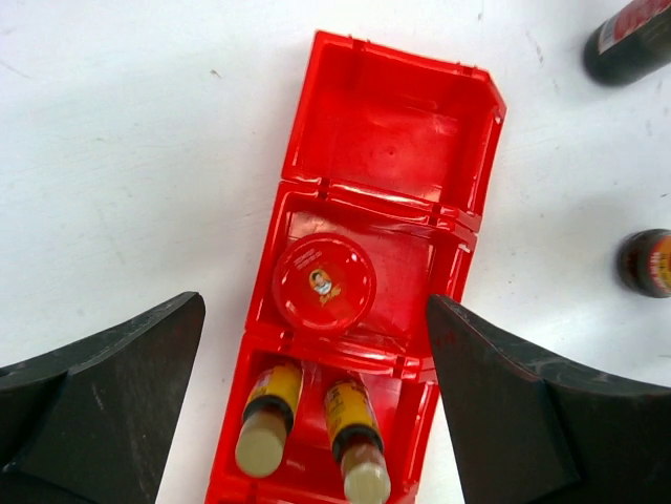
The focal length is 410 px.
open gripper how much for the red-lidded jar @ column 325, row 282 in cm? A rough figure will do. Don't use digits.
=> six centimetres
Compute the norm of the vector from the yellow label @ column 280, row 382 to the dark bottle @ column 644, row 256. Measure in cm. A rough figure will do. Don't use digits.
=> thirty-four centimetres
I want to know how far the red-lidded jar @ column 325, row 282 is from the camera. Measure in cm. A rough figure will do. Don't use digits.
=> twenty-six centimetres
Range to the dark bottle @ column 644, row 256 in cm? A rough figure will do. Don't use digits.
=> thirty-seven centimetres
